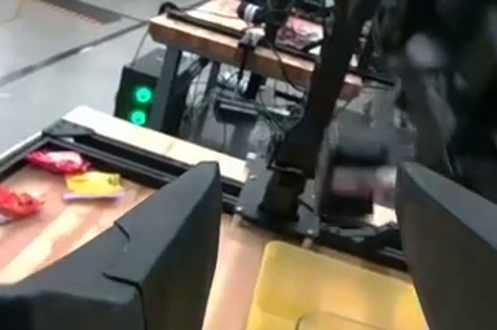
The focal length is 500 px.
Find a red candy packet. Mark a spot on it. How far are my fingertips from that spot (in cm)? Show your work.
Where the fingertips would meet: pixel (315, 188), depth ≈ 11.0 cm
Red candy packet: pixel (57, 161), depth ≈ 71.1 cm
Forward = object depth − fingertip depth = 71.1 − 11.0 = 60.1 cm
Right of the fingertips ≈ -31.1 cm
Down from the fingertips ≈ 6.6 cm
Straight-line distance = √(forward² + right² + down²) = √(60.1² + (-31.1)² + 6.6²) = 68.0 cm
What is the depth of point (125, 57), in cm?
408.5
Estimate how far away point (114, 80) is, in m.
3.57
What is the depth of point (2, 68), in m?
3.22
